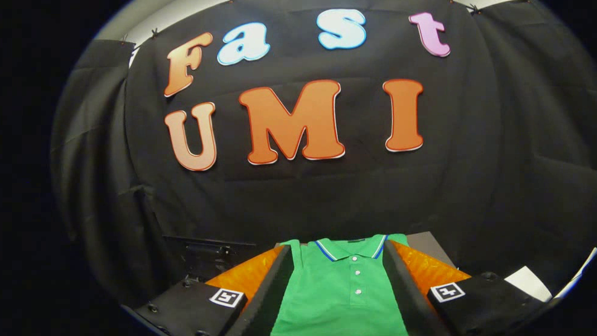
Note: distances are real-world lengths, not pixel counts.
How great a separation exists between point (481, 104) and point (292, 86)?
98.8 cm

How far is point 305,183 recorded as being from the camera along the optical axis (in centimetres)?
84.4

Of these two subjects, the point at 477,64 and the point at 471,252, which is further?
the point at 471,252

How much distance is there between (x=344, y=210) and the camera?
859 millimetres

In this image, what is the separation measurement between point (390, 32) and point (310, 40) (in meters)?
0.386

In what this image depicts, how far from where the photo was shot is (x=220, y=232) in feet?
3.254

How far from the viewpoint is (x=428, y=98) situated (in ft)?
2.302

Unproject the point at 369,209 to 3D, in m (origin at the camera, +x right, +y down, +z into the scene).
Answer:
(0.316, 0.217, 0.847)

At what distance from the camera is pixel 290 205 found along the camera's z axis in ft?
2.893

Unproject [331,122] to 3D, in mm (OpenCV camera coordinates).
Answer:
(130, -207, 765)

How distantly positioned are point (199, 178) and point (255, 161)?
33.6 cm

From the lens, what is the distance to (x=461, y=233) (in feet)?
2.863

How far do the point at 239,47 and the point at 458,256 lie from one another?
1.956 m

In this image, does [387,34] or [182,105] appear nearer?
[387,34]

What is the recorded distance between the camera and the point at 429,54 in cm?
64.0

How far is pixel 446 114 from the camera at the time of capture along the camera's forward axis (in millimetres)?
708

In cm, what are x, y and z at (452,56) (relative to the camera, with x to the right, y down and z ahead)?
(74.7, -67.4, 61.9)

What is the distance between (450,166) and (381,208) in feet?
1.417

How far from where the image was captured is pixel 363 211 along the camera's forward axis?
85.3cm

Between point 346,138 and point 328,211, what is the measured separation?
37.7 centimetres
